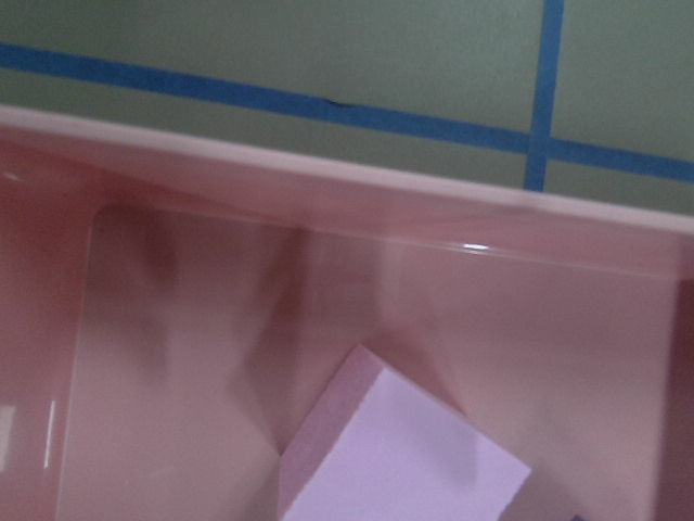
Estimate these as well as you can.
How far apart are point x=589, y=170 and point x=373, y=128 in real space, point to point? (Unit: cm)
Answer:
I'd say 10.6 cm.
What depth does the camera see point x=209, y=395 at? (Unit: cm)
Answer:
Roughly 22.2 cm from the viewpoint.
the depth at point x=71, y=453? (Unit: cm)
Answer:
That's 21.6 cm.
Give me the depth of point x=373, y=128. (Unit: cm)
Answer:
Depth: 23.0 cm.
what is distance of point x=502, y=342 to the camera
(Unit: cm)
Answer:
Roughly 23.6 cm.
